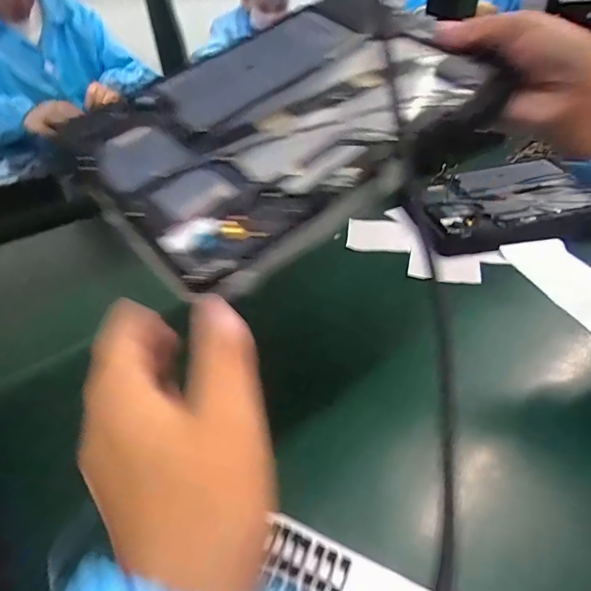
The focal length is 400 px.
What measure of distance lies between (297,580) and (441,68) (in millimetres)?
298

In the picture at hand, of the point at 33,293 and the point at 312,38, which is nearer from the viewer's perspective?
the point at 312,38

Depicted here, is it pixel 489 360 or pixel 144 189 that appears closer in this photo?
pixel 144 189

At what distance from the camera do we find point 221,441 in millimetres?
121

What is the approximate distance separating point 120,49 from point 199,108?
1195 mm

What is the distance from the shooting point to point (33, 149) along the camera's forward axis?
916 mm

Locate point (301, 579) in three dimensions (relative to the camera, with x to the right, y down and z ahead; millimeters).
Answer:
(3, 140, 189)

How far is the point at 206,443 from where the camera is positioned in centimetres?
11.9

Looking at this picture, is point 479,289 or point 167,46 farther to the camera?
point 167,46

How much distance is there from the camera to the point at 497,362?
34.4cm

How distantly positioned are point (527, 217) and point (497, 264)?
2.63 inches

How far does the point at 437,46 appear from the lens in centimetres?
26.7

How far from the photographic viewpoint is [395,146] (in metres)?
0.217

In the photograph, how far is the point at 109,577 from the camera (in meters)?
0.108

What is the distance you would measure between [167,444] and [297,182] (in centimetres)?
14.0

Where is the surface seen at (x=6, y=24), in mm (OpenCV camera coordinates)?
(-667, -623, 1025)

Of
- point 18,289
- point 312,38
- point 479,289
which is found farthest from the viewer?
point 18,289

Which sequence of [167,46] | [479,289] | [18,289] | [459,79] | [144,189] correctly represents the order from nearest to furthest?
[144,189] < [459,79] < [479,289] < [18,289] < [167,46]

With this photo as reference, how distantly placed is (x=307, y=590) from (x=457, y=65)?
1.005 feet

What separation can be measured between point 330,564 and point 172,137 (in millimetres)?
242

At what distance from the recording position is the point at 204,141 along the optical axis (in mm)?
230

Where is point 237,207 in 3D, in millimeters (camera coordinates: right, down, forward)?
(-28, -42, 201)

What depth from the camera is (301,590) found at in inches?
7.29
